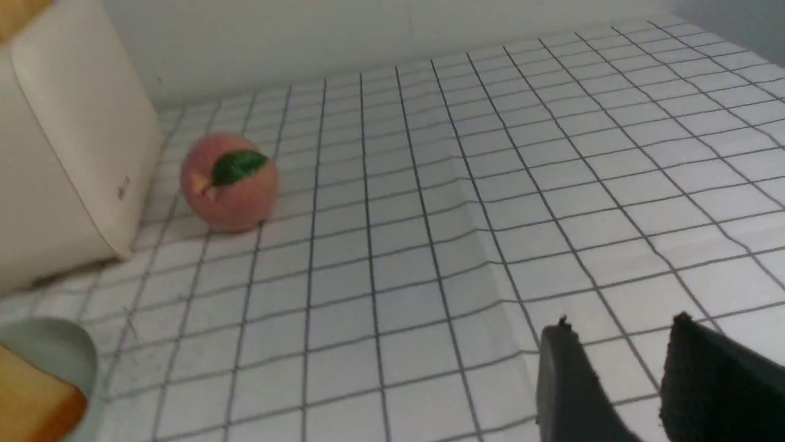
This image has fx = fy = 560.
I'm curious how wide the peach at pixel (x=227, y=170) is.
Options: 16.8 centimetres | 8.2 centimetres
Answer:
8.2 centimetres
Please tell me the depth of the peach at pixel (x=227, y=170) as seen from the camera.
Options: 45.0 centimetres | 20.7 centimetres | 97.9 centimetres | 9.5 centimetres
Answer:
45.0 centimetres
